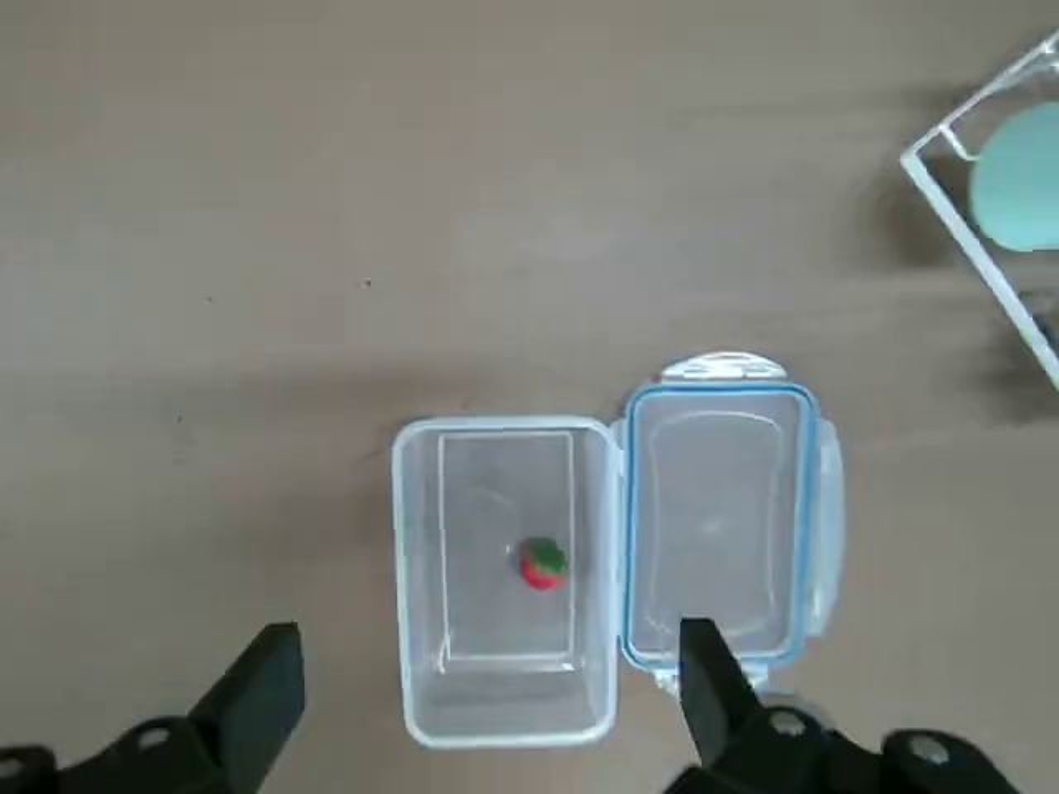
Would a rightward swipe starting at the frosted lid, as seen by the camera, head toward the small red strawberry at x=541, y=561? no
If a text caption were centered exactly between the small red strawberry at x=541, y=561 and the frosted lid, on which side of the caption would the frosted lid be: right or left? right
